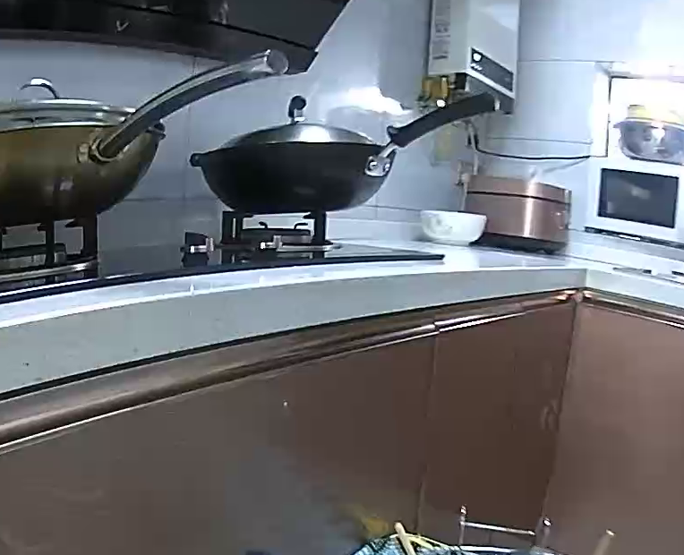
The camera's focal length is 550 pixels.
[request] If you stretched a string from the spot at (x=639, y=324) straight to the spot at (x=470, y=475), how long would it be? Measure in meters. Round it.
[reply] ~0.54 m
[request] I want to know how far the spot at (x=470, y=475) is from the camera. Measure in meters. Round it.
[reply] ~0.85 m
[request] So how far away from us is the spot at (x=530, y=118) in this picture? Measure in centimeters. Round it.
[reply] ~178 cm
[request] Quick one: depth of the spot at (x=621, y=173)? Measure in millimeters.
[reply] ~1569 mm
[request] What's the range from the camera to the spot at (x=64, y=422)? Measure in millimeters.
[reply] ~341 mm
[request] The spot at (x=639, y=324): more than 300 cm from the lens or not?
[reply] No
